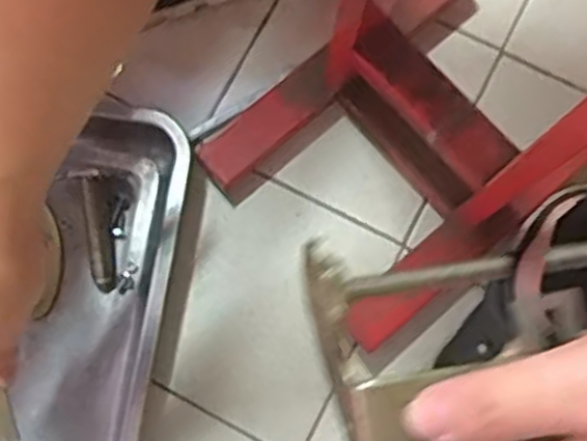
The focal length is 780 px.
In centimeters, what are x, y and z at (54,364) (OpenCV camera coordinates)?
(-19.4, 11.7, 62.0)

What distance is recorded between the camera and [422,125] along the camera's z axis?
1.916 ft

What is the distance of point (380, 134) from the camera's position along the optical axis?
676mm

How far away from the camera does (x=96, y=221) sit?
2.057 ft

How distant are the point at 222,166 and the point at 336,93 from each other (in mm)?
116

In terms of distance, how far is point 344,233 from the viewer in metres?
0.676

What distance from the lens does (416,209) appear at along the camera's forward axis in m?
0.678

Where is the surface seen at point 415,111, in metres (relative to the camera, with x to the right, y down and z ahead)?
(0.087, -0.079, 0.582)

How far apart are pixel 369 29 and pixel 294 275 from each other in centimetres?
20.7

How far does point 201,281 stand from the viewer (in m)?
0.647

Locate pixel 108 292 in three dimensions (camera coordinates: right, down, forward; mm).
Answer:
(-152, 59, 633)

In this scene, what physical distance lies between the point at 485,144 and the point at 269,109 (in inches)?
7.08

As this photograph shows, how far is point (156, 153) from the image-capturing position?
0.658 metres

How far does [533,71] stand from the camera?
73.4 cm

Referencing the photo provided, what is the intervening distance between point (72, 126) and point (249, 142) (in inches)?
11.89

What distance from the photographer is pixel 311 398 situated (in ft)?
2.101

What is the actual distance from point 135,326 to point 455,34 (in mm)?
382

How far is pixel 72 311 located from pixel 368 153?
285 millimetres
